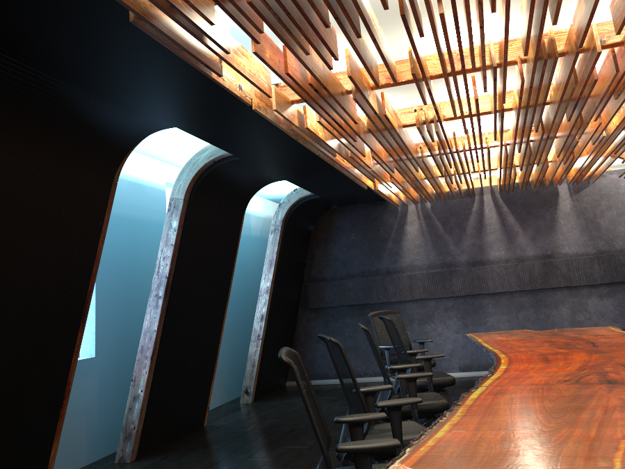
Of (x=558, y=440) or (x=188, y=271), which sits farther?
(x=188, y=271)

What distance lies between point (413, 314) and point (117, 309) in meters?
5.34

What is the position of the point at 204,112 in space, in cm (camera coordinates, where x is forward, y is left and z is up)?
(497, 90, 101)

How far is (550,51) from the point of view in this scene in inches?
165

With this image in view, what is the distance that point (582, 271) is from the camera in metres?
10.2

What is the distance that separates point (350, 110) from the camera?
16.5 feet

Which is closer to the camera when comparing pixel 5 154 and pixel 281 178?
pixel 5 154

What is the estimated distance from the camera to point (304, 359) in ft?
37.4

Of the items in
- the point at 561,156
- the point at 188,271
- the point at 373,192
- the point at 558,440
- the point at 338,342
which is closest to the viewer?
the point at 558,440

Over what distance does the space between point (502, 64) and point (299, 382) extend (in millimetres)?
2629

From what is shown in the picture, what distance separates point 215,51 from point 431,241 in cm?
798

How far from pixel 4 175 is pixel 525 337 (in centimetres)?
585

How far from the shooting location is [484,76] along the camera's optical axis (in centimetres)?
432

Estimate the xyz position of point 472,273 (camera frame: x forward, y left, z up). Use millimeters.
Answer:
(10639, -2720, -649)

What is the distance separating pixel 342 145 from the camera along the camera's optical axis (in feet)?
21.5

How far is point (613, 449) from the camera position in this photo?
2.48 m

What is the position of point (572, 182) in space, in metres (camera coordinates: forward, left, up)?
(10.06, -4.28, 0.85)

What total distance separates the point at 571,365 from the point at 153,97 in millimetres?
3726

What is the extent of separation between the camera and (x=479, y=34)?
145 inches

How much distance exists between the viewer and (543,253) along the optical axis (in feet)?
34.0

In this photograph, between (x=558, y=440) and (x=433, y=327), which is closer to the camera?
(x=558, y=440)

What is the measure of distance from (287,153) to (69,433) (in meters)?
3.61

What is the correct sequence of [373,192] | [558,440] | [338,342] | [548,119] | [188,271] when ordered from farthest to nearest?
[373,192] → [188,271] → [548,119] → [338,342] → [558,440]
